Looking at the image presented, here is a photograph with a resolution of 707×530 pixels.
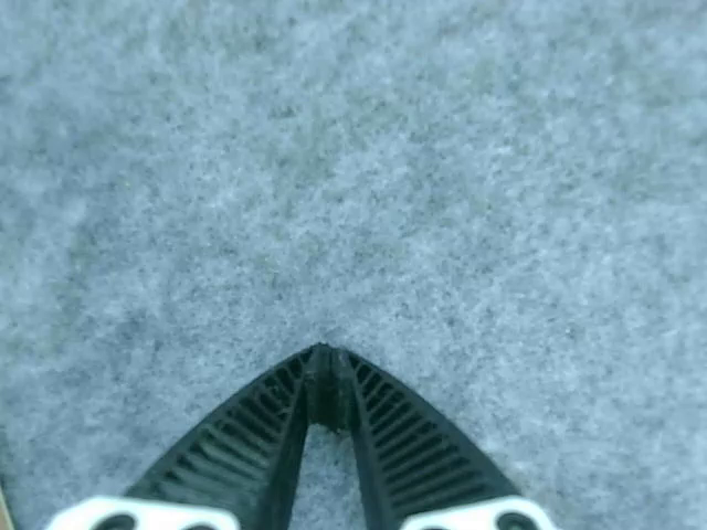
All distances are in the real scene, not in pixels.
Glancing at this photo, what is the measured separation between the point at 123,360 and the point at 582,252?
112 millimetres

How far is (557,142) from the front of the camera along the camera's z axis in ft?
0.356

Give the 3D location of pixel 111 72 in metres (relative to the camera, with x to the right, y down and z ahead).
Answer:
(-0.060, -0.046, 0.119)

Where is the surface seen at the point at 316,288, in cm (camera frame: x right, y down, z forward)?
(-1.1, 0.6, 11.8)

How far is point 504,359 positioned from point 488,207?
35mm

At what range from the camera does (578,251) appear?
11.1 centimetres

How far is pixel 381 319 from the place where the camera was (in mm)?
117

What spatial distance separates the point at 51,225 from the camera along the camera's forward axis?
123 millimetres

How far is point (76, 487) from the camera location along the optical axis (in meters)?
0.128

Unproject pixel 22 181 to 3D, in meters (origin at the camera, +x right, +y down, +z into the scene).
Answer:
(-0.084, -0.021, 0.123)

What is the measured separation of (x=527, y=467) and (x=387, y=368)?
1.55 inches

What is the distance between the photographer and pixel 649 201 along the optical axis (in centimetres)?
10.8

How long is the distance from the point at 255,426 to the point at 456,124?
76 millimetres

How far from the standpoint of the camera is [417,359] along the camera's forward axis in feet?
0.383

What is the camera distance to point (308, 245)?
0.117 m

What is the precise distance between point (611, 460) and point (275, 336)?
0.082 m

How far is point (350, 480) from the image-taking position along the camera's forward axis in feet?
0.395

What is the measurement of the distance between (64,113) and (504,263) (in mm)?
110
